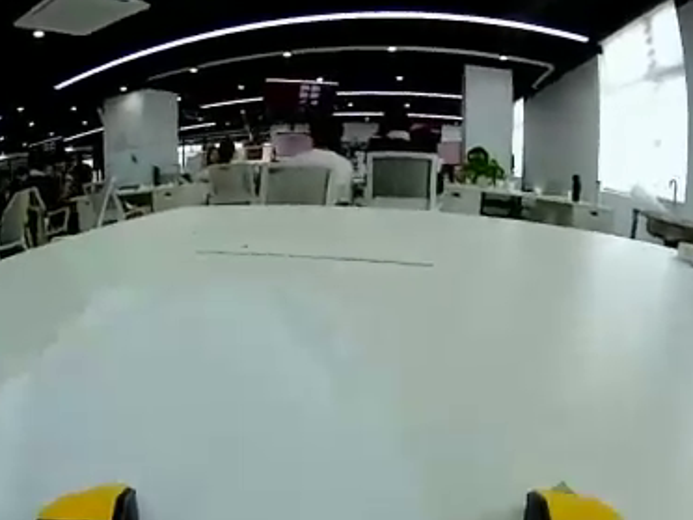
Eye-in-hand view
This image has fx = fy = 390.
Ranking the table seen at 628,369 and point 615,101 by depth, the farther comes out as point 615,101.
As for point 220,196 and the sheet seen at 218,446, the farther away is point 220,196.
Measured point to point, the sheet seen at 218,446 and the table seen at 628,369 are 9.5 inches apart.
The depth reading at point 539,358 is 8.5 inches.
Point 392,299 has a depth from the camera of 12.5 inches.
